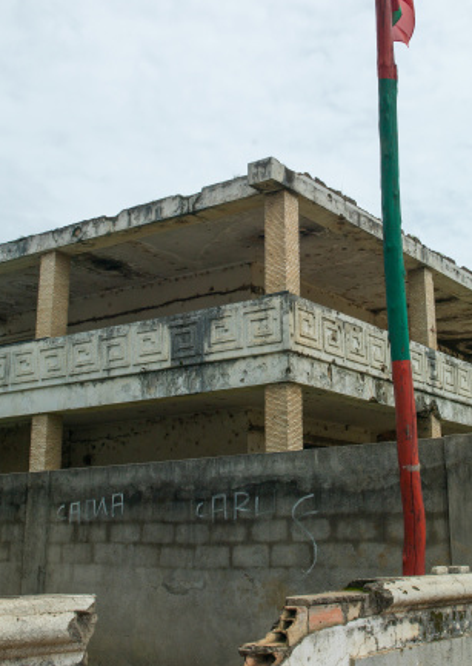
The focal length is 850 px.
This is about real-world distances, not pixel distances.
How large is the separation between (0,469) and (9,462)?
40 cm

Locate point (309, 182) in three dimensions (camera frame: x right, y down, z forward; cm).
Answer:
(116, -236, 1336)

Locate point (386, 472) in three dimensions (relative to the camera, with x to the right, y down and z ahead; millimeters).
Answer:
(1108, 1029, 6208)

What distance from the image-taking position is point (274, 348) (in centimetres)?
1243

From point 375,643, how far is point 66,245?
41.8 ft

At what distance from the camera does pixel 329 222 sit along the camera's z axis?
1417 cm

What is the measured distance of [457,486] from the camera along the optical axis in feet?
19.6

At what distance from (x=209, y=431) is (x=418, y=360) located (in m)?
4.38

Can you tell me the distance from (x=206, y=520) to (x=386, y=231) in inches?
111

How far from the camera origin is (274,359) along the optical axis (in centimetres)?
1245

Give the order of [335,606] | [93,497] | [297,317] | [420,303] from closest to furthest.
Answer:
[335,606] → [93,497] → [297,317] → [420,303]

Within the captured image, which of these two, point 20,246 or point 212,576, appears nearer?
point 212,576

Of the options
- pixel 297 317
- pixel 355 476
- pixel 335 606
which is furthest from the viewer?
pixel 297 317

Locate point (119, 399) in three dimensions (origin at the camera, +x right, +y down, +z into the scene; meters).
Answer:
(-1.94, 1.10, 14.21)

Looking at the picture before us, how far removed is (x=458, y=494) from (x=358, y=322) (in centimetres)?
812

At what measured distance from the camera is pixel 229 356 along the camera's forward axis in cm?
1293

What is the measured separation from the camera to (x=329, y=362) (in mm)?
13152

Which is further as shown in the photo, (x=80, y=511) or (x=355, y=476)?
(x=80, y=511)

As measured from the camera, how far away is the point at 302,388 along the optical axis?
1281cm

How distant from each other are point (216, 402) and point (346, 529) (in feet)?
30.4

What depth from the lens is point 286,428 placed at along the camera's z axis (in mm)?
12206

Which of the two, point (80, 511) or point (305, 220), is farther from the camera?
point (305, 220)

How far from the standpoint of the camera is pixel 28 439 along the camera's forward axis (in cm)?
1908
